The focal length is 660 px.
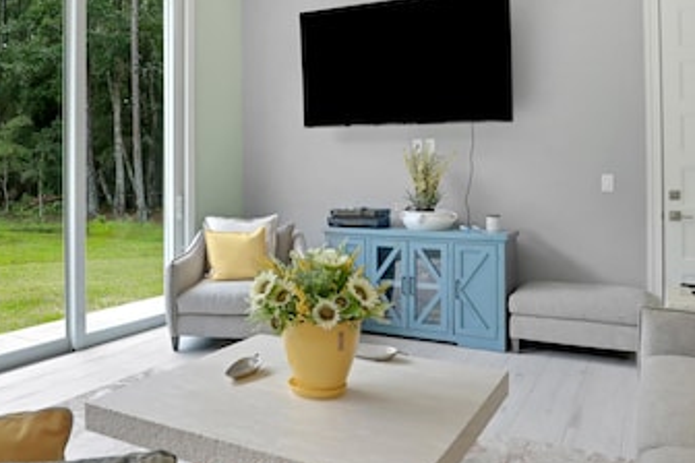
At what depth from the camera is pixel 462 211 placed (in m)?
4.88

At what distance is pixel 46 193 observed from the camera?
12.5ft

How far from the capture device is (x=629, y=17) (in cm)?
439

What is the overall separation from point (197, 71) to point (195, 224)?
3.93 ft

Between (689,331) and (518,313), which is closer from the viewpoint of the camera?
(689,331)

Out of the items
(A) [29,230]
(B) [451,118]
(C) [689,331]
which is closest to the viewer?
(C) [689,331]

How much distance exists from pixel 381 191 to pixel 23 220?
2600 millimetres

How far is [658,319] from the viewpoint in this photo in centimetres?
278

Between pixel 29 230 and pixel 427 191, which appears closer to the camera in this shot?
pixel 29 230

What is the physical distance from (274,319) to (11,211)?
7.60 feet

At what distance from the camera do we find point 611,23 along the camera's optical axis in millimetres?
4439

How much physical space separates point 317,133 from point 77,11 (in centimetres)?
210

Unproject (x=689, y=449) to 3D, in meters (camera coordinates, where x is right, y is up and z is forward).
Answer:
(0.84, -0.54, 1.88)

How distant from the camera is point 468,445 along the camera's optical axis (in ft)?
6.71

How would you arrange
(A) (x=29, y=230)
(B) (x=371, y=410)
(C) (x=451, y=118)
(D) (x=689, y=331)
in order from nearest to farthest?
(B) (x=371, y=410) → (D) (x=689, y=331) → (A) (x=29, y=230) → (C) (x=451, y=118)

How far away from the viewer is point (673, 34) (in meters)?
4.30

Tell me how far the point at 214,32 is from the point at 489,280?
9.24 feet

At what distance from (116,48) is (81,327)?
6.27 ft

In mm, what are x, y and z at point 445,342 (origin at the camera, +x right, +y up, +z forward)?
(606, -705, 4532)

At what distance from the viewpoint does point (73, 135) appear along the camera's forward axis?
3.90 meters

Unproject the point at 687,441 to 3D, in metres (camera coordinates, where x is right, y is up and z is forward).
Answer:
(0.86, -0.54, 1.94)

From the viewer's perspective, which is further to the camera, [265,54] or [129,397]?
[265,54]

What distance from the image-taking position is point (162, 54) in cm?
472
